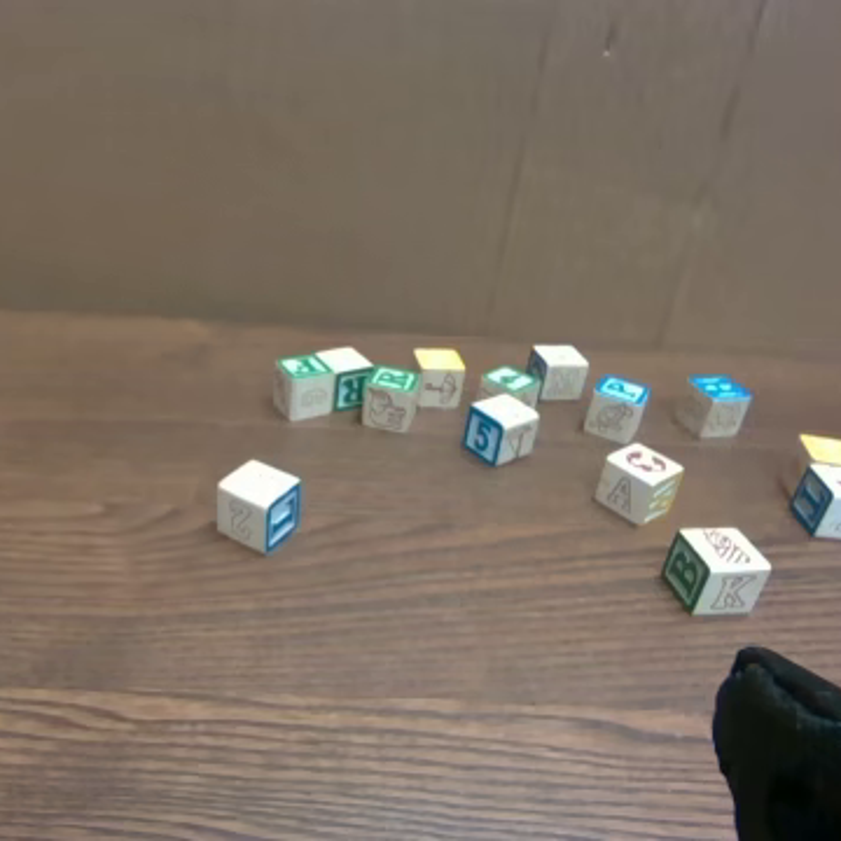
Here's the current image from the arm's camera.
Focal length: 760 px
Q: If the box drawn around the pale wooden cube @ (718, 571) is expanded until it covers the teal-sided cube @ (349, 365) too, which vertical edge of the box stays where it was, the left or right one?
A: right
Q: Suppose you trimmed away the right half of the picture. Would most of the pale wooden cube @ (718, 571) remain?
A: no
